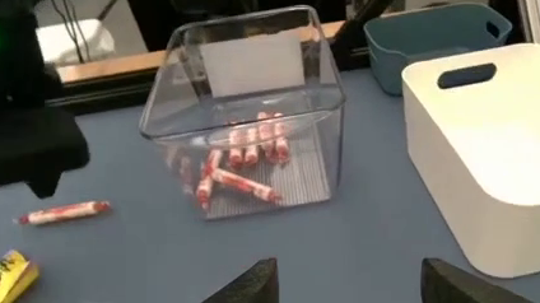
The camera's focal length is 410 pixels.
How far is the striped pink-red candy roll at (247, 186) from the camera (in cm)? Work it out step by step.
Physical size ≈ 6.2 cm
Edges: (213, 174), (280, 198)
Apparent size = √((280 − 213)² + (198 − 174)²) = 71 px
Distance = focal length × physical size / apparent size = 410 × 6.2 / 71 = 35.8 cm
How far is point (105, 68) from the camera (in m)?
0.636
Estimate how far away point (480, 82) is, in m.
0.392
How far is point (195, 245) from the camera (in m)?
0.354
